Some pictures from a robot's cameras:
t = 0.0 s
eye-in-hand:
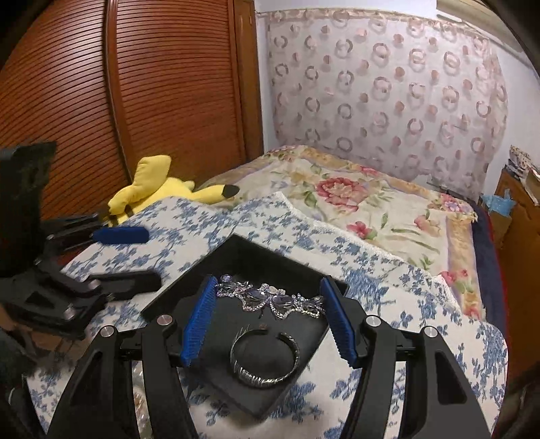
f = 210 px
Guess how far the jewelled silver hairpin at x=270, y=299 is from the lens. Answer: About 0.116 meters
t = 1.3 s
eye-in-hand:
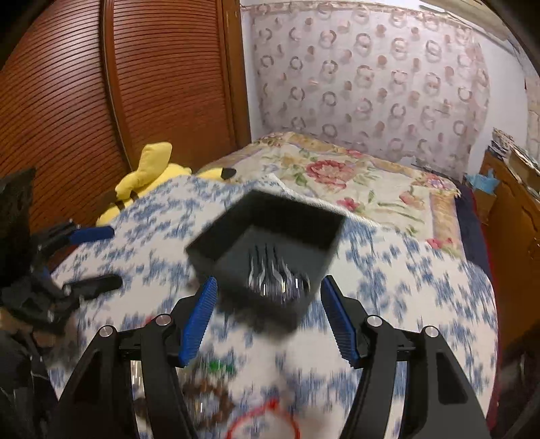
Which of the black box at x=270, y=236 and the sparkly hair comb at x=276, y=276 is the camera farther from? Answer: The black box
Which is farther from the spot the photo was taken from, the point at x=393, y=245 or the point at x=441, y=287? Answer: The point at x=393, y=245
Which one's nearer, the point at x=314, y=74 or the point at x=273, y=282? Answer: The point at x=273, y=282
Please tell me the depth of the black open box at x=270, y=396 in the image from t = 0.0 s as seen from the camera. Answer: About 0.129 meters
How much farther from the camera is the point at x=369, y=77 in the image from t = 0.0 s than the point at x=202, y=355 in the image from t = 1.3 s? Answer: 1.090 meters
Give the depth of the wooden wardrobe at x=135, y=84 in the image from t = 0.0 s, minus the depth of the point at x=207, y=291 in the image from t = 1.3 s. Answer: 0.450 meters
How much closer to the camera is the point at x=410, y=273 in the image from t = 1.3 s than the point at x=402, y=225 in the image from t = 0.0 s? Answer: 0.515 meters
